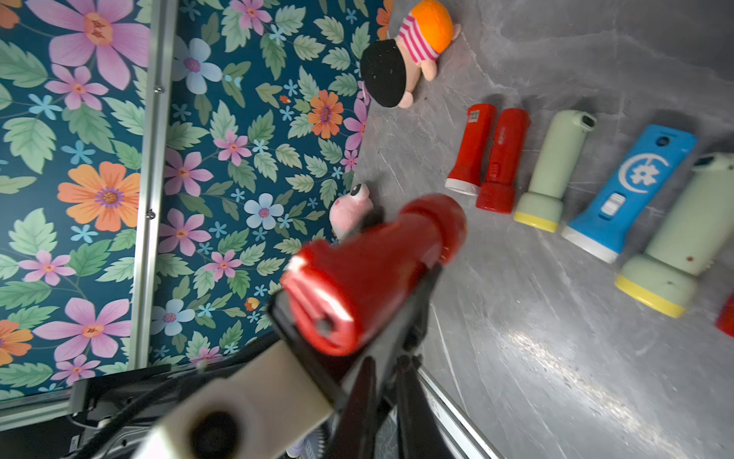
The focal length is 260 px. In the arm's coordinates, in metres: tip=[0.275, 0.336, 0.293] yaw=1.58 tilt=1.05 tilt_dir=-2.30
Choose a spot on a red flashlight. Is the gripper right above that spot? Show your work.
Red flashlight: at (495, 199)
Going straight down, the gripper lands at: (595, 307)
Error right in the image ≈ -0.075 m
Error up in the image ≈ 0.114 m
Image right, in the arm's axes = (cos(yaw), sin(yaw)) = (cos(1.58), sin(1.58)) = (-0.009, 1.000)
Image up, in the arm's axes = (-sin(yaw), cos(yaw)) = (-1.000, -0.009)
Move = error right * image right + error up * image up = -0.075 * (-0.009, 1.000) + 0.114 * (-1.000, -0.009) = (-0.113, -0.076) m
Target = tip + move = (0.275, 0.336) + (-0.113, -0.076) = (0.162, 0.260) m
Distance to move = sqrt((-0.113)^2 + (-0.076)^2) = 0.136 m
Lined up (within 0.02 m)? 0.136 >= 0.02, so no
